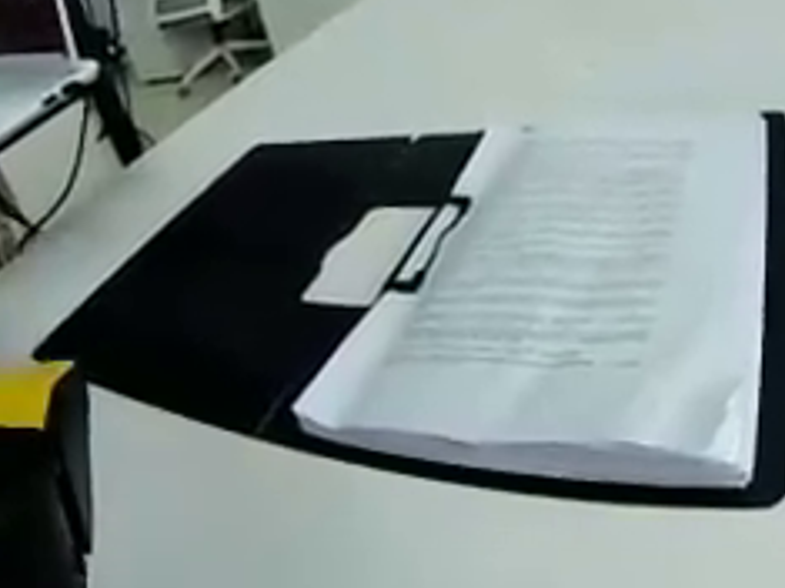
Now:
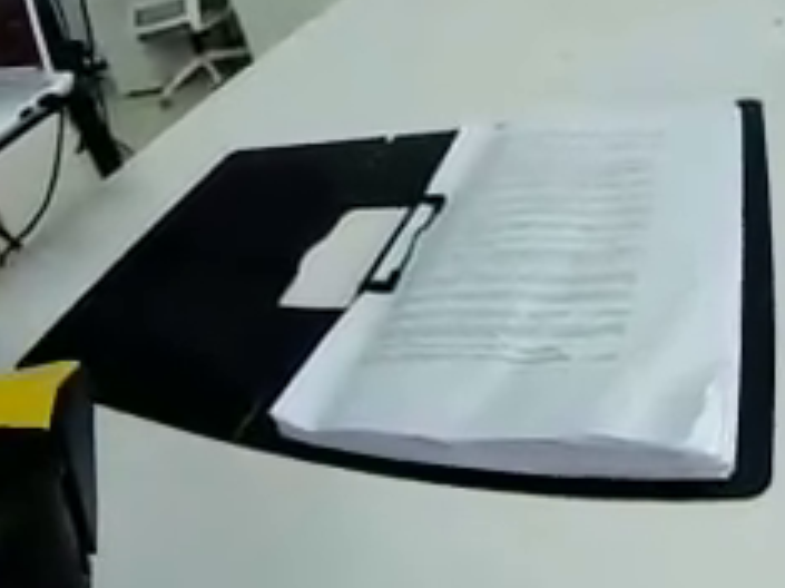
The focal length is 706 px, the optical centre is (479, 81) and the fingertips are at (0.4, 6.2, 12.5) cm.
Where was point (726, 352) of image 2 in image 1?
[747, 362]
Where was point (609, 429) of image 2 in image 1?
[632, 435]
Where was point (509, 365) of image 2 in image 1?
[533, 369]
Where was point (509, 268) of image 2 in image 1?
[534, 272]
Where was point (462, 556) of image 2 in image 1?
[480, 557]
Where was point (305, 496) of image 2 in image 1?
[325, 493]
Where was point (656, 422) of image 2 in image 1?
[679, 430]
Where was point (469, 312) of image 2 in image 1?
[493, 315]
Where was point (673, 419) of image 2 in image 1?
[695, 428]
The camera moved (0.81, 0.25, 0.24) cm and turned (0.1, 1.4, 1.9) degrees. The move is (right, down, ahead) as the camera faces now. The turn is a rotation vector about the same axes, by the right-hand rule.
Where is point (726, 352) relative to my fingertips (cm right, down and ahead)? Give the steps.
Same point in image 1: (747, 362)
Lens distortion: too large to triangulate
Estimated depth ≈ 27.5 cm
Right of the camera ≈ 10.6 cm
Down from the camera ≈ 11.7 cm
From the fingertips = (right, down, depth) - fingertips = (10.6, 11.7, 27.5) - (0.4, 6.2, 12.5) = (10.2, 5.5, 15.0) cm
Between the fingers? no
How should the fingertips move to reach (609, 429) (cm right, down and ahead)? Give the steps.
Same point in image 1: (632, 435)
Lens distortion: too large to triangulate
Estimated depth ≈ 25.4 cm
Right of the camera ≈ 5.2 cm
Down from the camera ≈ 13.9 cm
From the fingertips = (right, down, depth) - fingertips = (5.2, 13.9, 25.4) - (0.4, 6.2, 12.5) = (4.8, 7.7, 12.9) cm
Between the fingers? no
